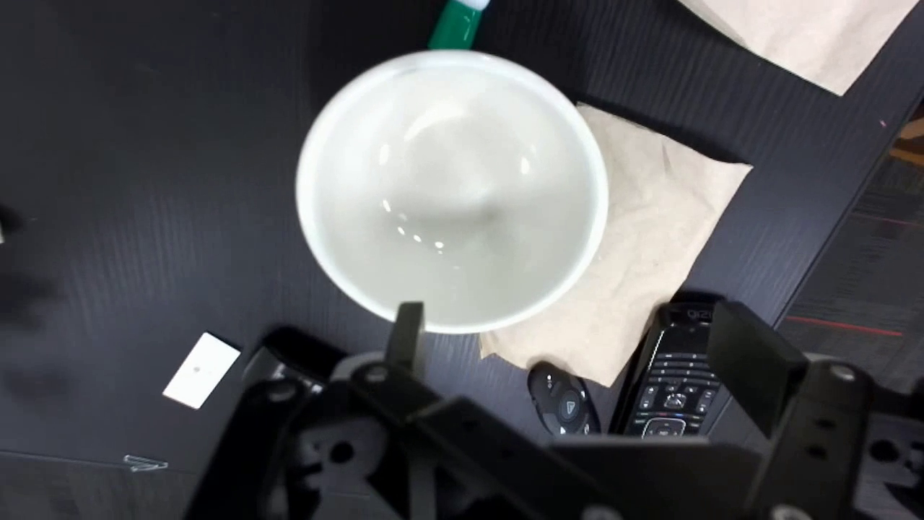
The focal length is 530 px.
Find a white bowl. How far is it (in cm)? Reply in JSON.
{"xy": [450, 181], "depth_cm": 28.2}
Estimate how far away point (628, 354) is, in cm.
34.3
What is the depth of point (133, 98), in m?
0.260
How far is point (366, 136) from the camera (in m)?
0.237
